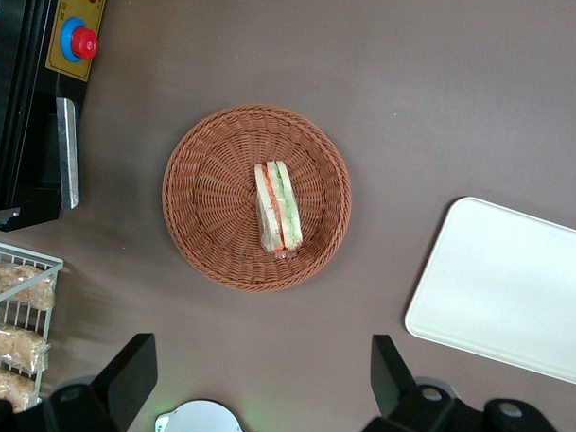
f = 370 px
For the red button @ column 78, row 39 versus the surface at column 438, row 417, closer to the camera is the surface at column 438, row 417.
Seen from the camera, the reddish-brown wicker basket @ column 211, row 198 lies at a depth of 61.5 centimeters.
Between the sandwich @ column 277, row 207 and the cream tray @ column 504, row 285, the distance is 43.0 centimeters.
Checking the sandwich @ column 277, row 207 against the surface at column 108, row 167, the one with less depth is the sandwich @ column 277, row 207.
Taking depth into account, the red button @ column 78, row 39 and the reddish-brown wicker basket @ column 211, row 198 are 28.4 centimeters apart.
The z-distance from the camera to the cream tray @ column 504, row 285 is 63.2 centimeters.
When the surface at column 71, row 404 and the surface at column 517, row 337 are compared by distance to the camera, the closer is the surface at column 71, row 404.
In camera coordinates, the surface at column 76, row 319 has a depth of 68.6 centimeters.
